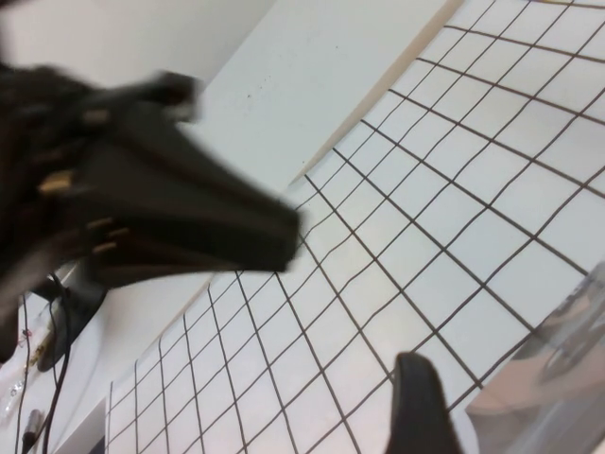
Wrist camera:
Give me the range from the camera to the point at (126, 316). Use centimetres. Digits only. 72.7
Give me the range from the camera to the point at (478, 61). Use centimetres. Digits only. 49.8
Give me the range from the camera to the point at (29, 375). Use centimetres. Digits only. 82.7
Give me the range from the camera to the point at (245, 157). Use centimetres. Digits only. 75.8
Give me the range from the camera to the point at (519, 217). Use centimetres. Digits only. 36.0
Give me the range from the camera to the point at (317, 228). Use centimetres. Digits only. 53.3
